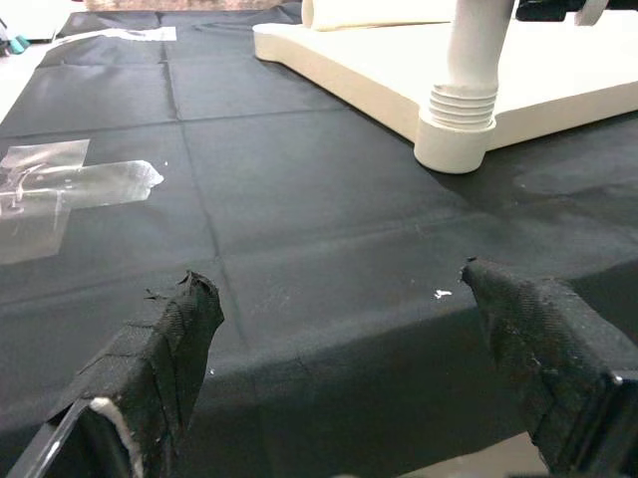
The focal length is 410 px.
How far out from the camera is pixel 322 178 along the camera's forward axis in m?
0.316

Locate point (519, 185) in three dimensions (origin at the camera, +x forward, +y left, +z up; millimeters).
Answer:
(317, -155, 43)

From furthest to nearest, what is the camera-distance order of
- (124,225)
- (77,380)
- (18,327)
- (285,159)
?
1. (285,159)
2. (124,225)
3. (18,327)
4. (77,380)

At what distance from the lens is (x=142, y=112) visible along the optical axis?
0.399 metres

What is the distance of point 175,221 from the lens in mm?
264

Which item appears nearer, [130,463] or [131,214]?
[130,463]

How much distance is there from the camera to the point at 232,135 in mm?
371

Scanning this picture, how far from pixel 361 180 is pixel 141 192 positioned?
0.162m

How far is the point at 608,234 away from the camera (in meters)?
0.276

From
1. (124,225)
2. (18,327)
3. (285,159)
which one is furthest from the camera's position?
(285,159)

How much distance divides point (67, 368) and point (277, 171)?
0.198 m

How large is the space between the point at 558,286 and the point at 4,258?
271 millimetres

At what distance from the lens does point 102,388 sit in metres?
0.062

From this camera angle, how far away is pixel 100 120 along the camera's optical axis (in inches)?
14.89

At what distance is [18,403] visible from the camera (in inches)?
6.68

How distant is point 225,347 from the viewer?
197 mm

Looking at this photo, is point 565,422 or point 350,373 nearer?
point 565,422

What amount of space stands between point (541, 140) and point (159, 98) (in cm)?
38.7

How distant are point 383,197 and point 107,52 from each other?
0.506 meters

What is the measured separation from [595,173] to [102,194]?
1.265 feet

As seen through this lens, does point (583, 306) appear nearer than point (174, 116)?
Yes

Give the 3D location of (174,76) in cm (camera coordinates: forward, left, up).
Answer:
(49.3, 18.0, 20.0)

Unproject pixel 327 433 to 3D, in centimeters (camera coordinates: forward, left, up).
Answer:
(20.6, -0.3, -9.9)
